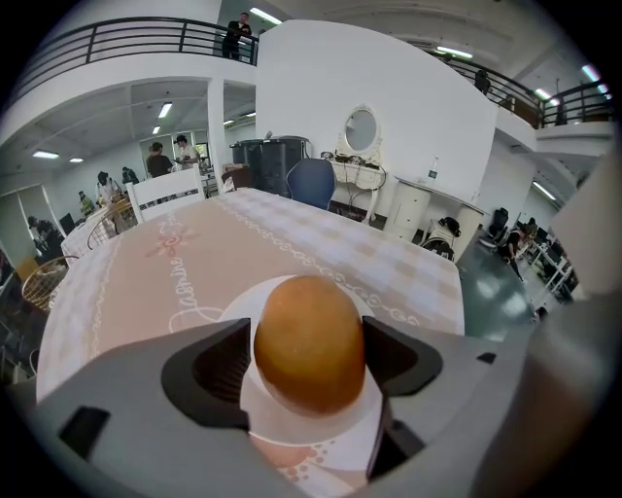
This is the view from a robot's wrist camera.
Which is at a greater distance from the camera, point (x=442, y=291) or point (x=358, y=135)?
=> Point (x=358, y=135) lies farther out.
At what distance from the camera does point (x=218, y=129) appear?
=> Close to 2.014 meters.
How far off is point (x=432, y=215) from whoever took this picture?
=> About 1.727 meters.
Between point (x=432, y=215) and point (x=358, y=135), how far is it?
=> About 1.568 meters.
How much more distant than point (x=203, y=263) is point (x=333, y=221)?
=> By about 0.135 meters.
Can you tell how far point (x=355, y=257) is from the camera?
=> About 0.223 meters from the camera.
